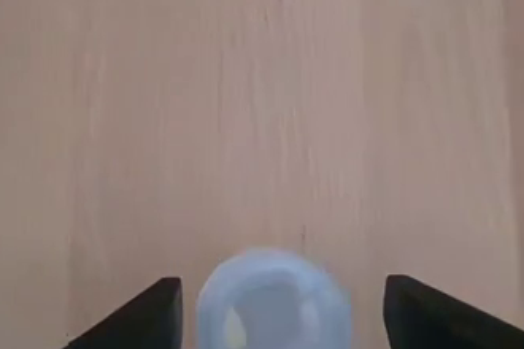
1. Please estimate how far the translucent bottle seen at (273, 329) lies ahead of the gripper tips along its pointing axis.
1.6 inches
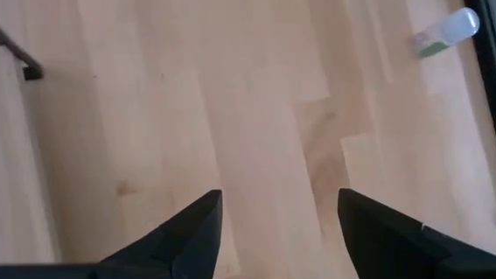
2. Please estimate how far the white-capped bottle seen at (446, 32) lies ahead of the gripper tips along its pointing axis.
9.9 inches
